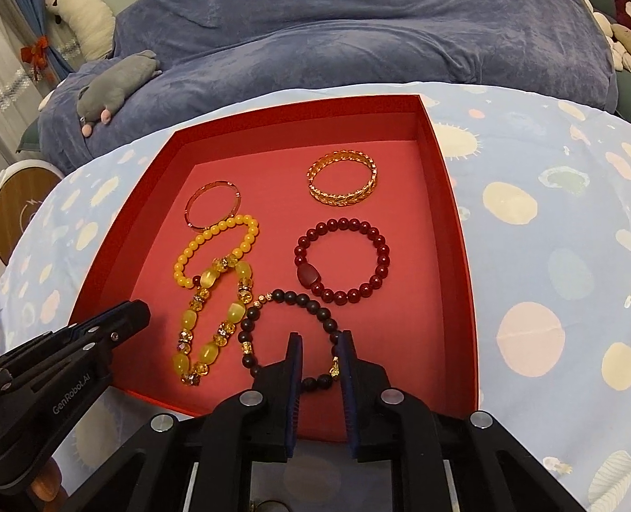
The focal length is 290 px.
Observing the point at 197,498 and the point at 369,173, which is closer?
the point at 197,498

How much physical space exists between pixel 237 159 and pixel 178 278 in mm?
141

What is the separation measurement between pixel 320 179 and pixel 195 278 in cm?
12.6

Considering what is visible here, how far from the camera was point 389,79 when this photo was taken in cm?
65.5

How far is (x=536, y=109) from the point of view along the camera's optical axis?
0.839 ft

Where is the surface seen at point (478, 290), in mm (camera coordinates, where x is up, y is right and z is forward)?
(-20, 97, 154)

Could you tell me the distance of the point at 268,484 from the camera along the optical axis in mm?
117

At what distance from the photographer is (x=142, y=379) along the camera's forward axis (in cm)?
16.4

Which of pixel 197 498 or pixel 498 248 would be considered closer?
pixel 197 498

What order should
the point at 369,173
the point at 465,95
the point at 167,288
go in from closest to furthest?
1. the point at 167,288
2. the point at 369,173
3. the point at 465,95

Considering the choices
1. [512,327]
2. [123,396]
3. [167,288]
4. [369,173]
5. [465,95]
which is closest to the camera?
[512,327]

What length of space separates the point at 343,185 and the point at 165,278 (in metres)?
0.16

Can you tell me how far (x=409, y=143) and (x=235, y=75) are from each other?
0.70 metres

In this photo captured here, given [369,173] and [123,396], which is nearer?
[123,396]

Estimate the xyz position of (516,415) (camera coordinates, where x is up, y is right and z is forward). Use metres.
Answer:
(-0.082, 0.105, 0.107)

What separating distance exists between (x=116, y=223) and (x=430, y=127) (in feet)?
0.81

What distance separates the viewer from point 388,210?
0.660 ft

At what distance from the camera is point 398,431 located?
0.06 m

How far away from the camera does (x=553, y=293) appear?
0.453ft

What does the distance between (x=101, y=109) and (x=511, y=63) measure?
4.515 feet

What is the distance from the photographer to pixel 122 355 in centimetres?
17.8

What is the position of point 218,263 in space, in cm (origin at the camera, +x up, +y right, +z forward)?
(-0.5, -6.7, 19.2)

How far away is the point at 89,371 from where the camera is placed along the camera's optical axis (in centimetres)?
8.6
